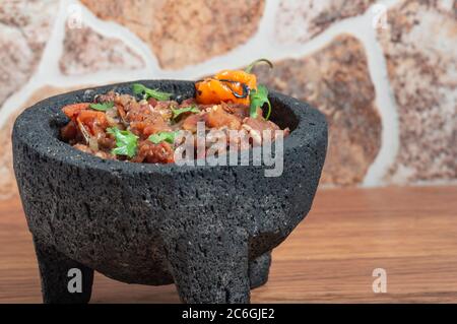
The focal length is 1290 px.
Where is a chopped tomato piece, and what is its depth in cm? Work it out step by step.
Pixel: (75, 109)
Endpoints: (64, 113), (89, 105)
Span in pixels = √((89 − 64)² + (113 − 105)²) = 26 px
Actual span ≈ 1.7 cm
Distance from the camera = focal length × actual span ÷ span in pixels = 1290 × 1.7 ÷ 26 = 84.3 cm
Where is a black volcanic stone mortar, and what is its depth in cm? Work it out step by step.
Pixel: (161, 206)
Endpoints: (24, 206), (311, 203)
Span in pixels = √((311 − 24)² + (206 − 203)²) = 287 px
Actual span ≈ 16.7 cm
Distance from the camera = focal length × actual span ÷ span in pixels = 1290 × 16.7 ÷ 287 = 75.1 cm
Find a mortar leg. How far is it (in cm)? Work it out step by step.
Pixel: (210, 265)
Endpoints: (165, 240), (249, 286)
Span in pixels = √((249 − 165)² + (286 − 240)²) = 96 px
Actual span ≈ 5.6 cm
Distance from the camera = focal length × actual span ÷ span in pixels = 1290 × 5.6 ÷ 96 = 75.2 cm
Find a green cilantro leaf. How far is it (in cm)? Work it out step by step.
Pixel: (150, 92)
Endpoints: (132, 87), (169, 98)
Span in pixels = √((169 − 132)² + (98 − 87)²) = 39 px
Actual span ≈ 2.5 cm
Distance from the camera = focal length × actual span ÷ span in pixels = 1290 × 2.5 ÷ 39 = 82.7 cm
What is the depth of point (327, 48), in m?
1.07
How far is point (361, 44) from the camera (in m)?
1.07
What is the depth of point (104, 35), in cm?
105.9
